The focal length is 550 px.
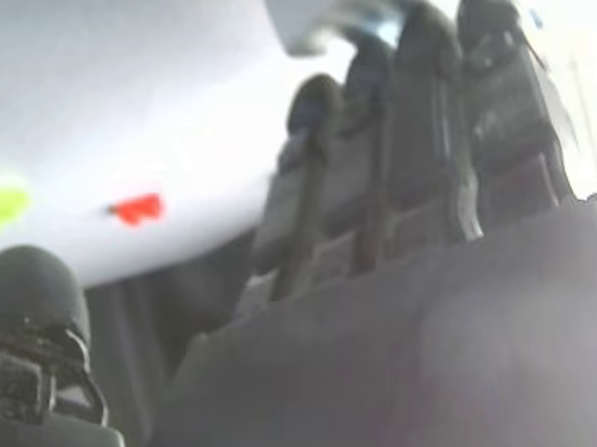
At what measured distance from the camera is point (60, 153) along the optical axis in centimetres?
24.4

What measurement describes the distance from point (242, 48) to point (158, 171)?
14.4cm

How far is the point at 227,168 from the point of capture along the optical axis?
397 mm

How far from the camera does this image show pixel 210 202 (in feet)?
1.62

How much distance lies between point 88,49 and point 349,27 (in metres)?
0.09

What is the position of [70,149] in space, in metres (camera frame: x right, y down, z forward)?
(-0.103, -0.033, 0.246)

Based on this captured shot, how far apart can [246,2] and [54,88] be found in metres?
0.07

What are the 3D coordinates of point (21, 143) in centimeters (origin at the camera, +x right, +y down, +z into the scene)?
(-11.1, -3.2, 21.9)

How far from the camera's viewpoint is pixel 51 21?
149 millimetres

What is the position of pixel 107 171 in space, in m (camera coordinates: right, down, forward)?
(-0.103, -0.028, 0.295)

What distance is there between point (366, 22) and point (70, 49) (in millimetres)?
93

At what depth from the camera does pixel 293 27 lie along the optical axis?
0.14 m

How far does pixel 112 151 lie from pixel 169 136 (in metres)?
0.03

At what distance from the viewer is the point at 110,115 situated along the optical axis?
226 millimetres

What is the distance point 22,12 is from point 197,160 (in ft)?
0.68

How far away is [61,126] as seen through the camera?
0.22 meters

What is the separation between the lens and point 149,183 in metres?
0.35

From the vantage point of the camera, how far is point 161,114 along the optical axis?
24.6cm
